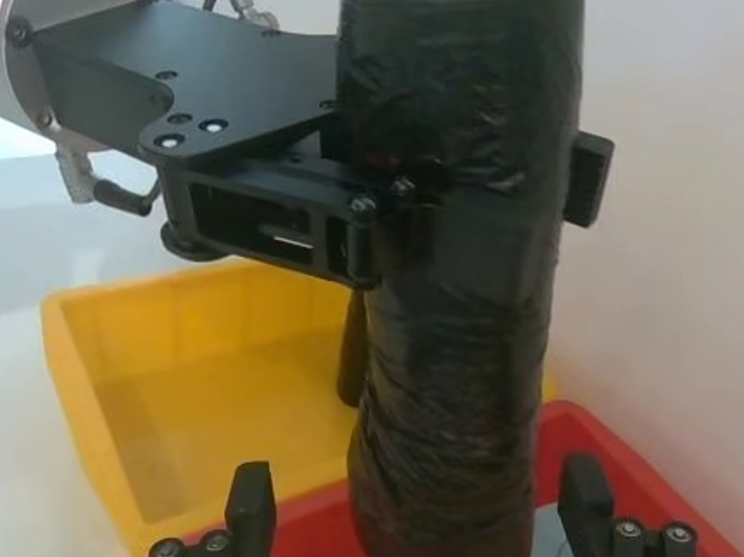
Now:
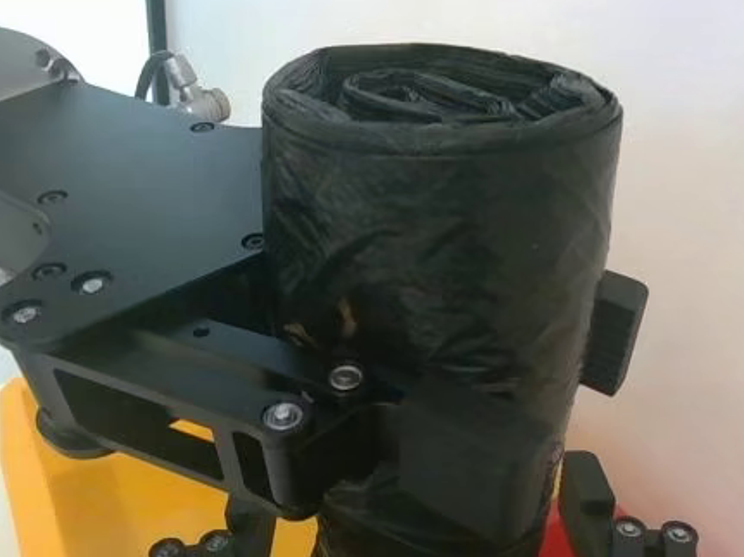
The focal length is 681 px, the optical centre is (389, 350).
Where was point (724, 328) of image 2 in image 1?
[686, 250]
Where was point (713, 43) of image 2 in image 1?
out of view
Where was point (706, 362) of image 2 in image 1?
[671, 282]
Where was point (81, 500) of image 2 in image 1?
[112, 407]
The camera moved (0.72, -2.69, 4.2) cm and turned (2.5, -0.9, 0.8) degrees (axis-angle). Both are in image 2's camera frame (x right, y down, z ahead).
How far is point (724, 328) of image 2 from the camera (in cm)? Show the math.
Match in image 1: (686, 250)
Lens distortion: small
With the camera's turn undone = (686, 250) rotated by (-2.5, 0.9, -0.8) degrees = (696, 275)
Disparity in y = 275 - 328 = -53 px
Pixels from centre = 275 - 350 = -75 px
Depth = (focal length * move down - pixels from centre * move ahead) / disparity = (681 * (-2.69) - (-75) * 4.2) / (-53) = (-1831.89 - (-315)) / (-53) = -1516.89 / (-53) = 28.6 cm
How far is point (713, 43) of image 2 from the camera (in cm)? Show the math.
Match in image 1: out of view, so can't triangulate
Depth ≈ 26.3 cm
